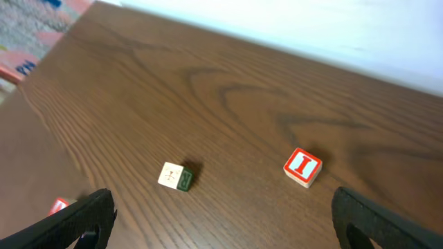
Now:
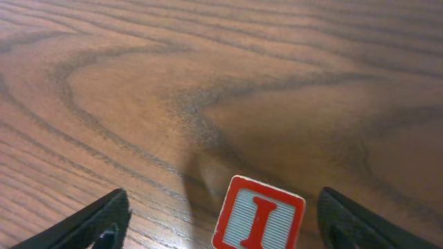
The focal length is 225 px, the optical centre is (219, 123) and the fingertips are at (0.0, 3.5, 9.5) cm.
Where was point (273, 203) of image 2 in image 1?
[310, 159]
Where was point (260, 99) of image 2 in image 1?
[317, 125]
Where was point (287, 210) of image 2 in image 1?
[314, 162]
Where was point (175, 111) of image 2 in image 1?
[275, 122]
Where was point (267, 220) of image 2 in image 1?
[306, 164]
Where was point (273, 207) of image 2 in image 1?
[309, 160]
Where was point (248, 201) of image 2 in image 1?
[300, 156]
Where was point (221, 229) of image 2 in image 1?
[288, 163]
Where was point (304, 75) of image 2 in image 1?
[340, 120]
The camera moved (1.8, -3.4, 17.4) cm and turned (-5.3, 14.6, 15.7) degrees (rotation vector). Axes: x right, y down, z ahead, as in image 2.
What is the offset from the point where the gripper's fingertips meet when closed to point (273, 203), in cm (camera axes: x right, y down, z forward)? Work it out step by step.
Same point in image 1: (310, 159)
Lens distortion: small
With the camera's turn undone = (310, 159) rotated by (5.3, -14.6, -15.7) degrees = (252, 120)
Shift in y = 120 - 203 = -83 px
Pixels from centre = 120 - 123 = -3 px
Depth = (focal length × move down - pixels from centre × move ahead) / shift = (225 × (-3.4) - (-3) × 17.4) / (-83) = (-765 - (-52.2)) / (-83) = -712.8 / (-83) = 8.6 cm
Right of the camera = (x - centre x) × depth / focal length = (273 - 219) × 8.6 / 225 = 2.1 cm
Down from the camera = (y - centre y) × depth / focal length = (203 - 123) × 8.6 / 225 = 3.1 cm
Offset = (right, down, depth) - fingertips = (2.1, 3.1, 8.6) - (0.0, 3.5, 9.5) = (2.1, -0.4, -0.9) cm
Between the fingers? maybe
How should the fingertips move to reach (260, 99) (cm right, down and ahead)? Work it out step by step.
Same point in image 1: (317, 125)
Lens distortion: small, but the parallax is too slight for a reliable depth
Depth ≈ 13.1 cm
Right of the camera = (x - centre x) × depth / focal length = (260 - 219) × 13.1 / 225 = 2.4 cm
Down from the camera = (y - centre y) × depth / focal length = (99 - 123) × 13.1 / 225 = -1.4 cm
Offset = (right, down, depth) - fingertips = (2.4, -1.4, 13.1) - (0.0, 3.5, 9.5) = (2.4, -4.9, 3.6) cm
Between the fingers? no
